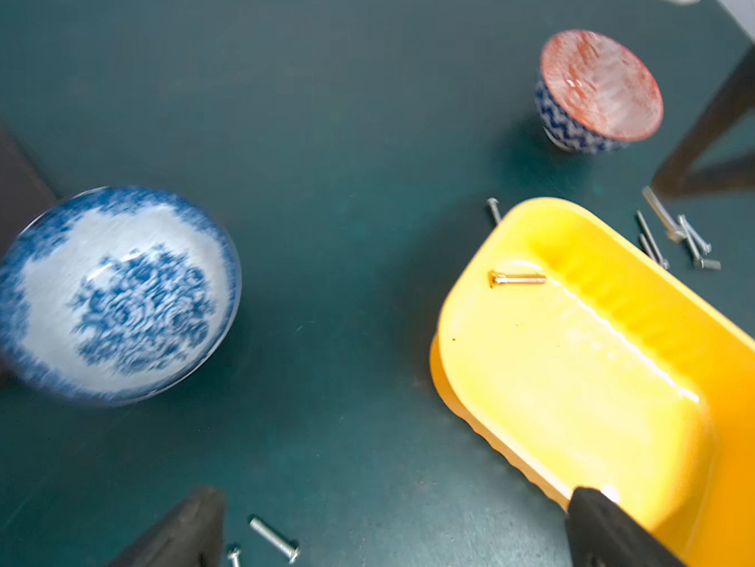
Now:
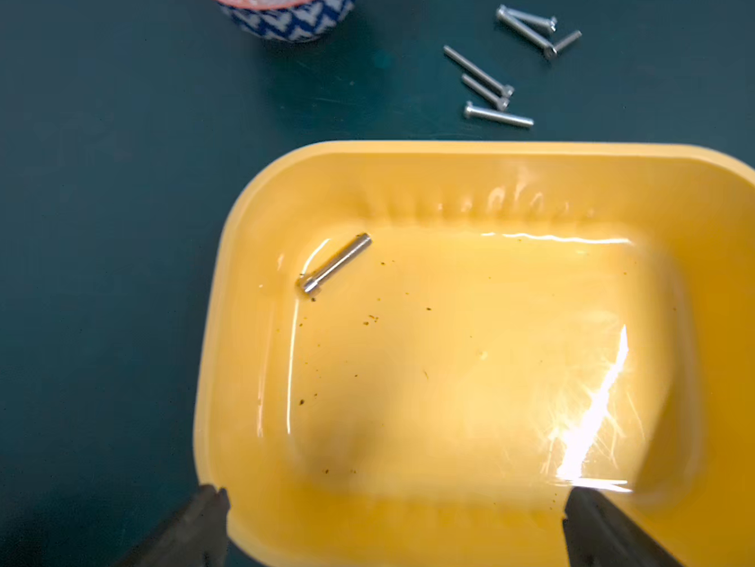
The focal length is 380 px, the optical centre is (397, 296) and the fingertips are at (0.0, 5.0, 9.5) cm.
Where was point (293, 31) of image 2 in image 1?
[572, 139]
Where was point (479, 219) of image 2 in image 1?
[618, 318]
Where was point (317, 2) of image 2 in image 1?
[602, 138]
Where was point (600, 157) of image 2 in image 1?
[727, 332]
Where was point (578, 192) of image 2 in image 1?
[691, 346]
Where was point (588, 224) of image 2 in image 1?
[679, 371]
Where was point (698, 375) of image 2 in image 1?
[700, 511]
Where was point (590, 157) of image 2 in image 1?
[722, 328]
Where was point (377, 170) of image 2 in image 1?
[594, 247]
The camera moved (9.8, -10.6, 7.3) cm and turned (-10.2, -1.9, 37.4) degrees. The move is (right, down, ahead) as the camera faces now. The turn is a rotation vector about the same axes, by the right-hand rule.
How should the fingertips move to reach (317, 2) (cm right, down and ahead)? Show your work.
Same point in image 1: (602, 138)
Lens distortion: small, but non-square pixels can throw off triangulation
Depth ≈ 20.5 cm
Right of the camera ≈ -4.3 cm
Down from the camera ≈ -14.9 cm
From the fingertips = (right, down, depth) - fingertips = (-4.3, -14.9, 20.5) - (0.0, 5.0, 9.5) = (-4.3, -19.9, 11.0) cm
Would closing now pinch that exact spot? no
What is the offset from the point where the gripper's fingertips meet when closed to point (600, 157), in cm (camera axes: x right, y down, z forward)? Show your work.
Same point in image 1: (727, 332)
Lens distortion: small, but non-square pixels can throw off triangulation
Depth ≈ 16.8 cm
Right of the camera ≈ 9.0 cm
Down from the camera ≈ -5.7 cm
From the fingertips = (right, down, depth) - fingertips = (9.0, -5.7, 16.8) - (0.0, 5.0, 9.5) = (9.0, -10.7, 7.3) cm
Would closing now pinch that exact spot? no
